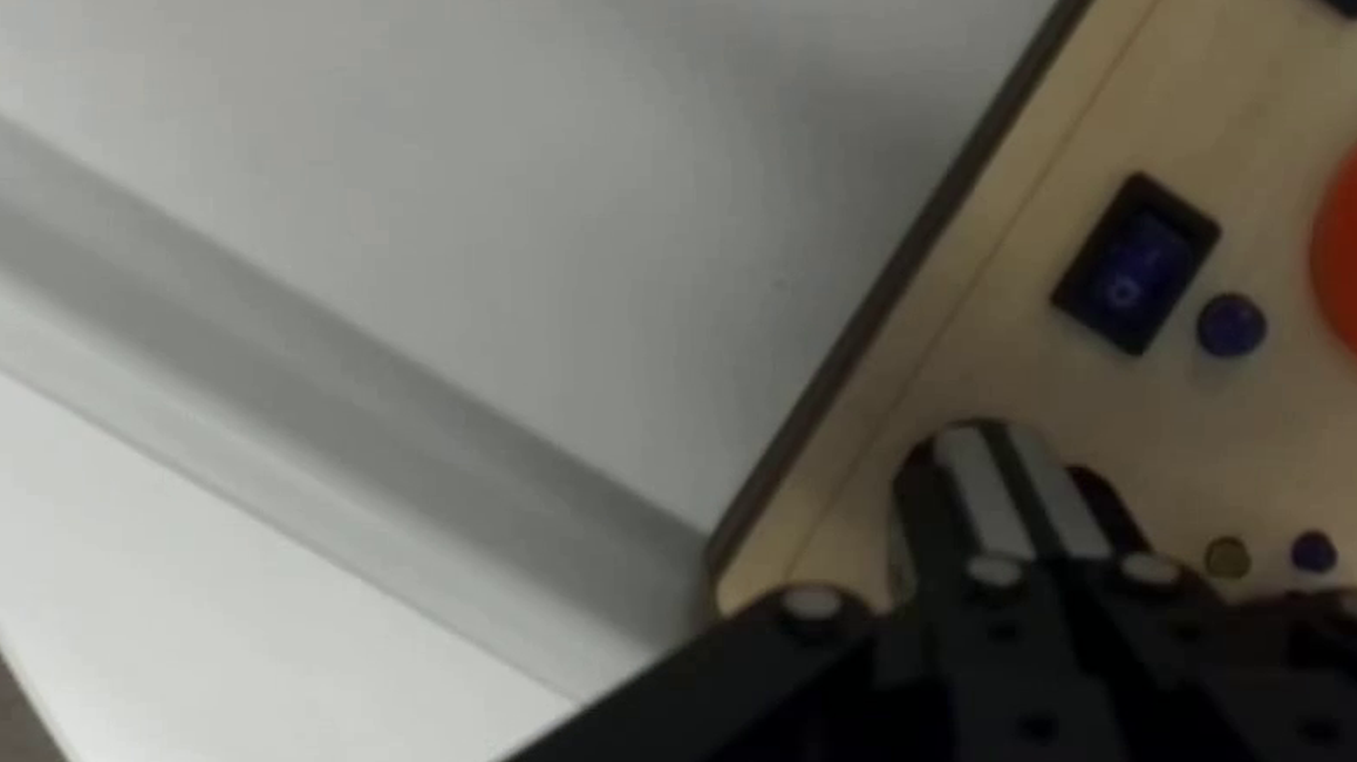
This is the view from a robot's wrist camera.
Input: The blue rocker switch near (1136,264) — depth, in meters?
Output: 0.17 m
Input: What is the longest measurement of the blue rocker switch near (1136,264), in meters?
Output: 0.02 m
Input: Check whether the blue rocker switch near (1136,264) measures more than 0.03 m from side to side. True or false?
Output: false
